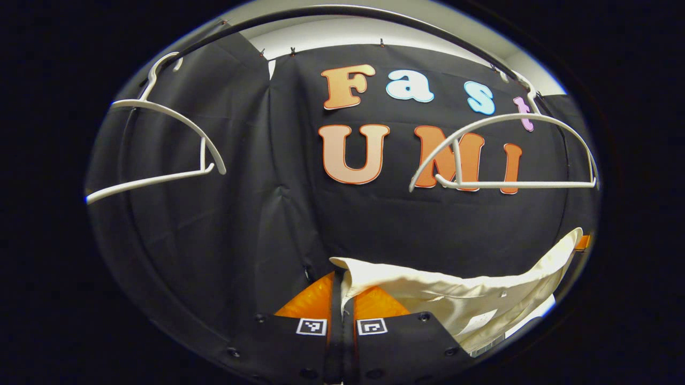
(1) How far is point (398, 161) located from point (312, 272)? (Unit: cm) A rough figure will do. Spell it out.
Solution: ninety-two centimetres
(2) How far is point (253, 266) located from point (260, 196)? (Unit: cm) A rough figure will do. Spell it out.
Solution: thirty-seven centimetres
(3) How far is point (465, 201) located from point (262, 287)? (Unit: cm) A rough figure will do. Spell it out.
Solution: one hundred five centimetres
